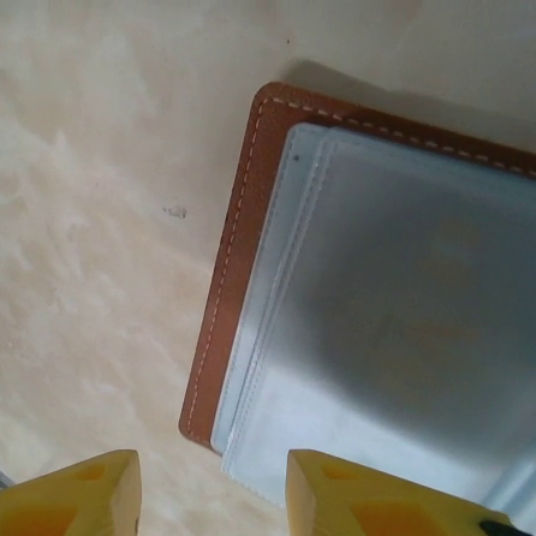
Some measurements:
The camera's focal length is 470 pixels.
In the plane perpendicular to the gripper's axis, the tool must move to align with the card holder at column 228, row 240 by 0.2 in right and 1.4 in up.
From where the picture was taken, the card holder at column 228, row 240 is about 4.5 in away.
